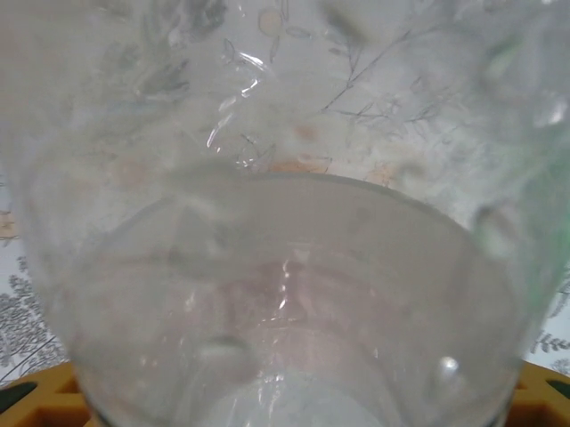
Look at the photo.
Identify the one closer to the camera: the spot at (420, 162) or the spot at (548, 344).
spot at (420, 162)
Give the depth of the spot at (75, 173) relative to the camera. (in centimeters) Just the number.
16.4
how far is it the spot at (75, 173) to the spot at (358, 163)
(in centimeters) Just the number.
13.1
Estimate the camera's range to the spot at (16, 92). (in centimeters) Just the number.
15.2
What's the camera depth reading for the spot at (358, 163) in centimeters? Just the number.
15.0
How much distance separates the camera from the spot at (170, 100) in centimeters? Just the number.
14.8
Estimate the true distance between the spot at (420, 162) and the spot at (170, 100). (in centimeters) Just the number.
10.9
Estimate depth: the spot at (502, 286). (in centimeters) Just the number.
16.2
